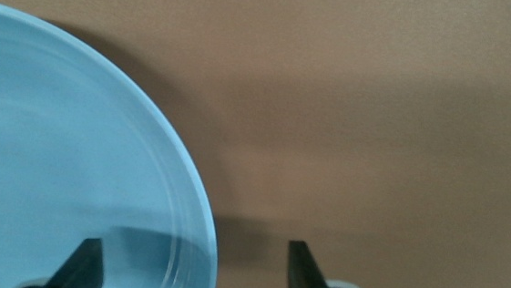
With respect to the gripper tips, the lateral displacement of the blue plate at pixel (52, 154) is 63 mm to the left.
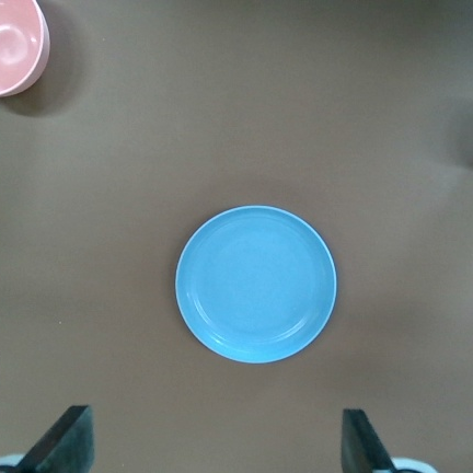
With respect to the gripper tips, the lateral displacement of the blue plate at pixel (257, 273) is 25 mm to the right.
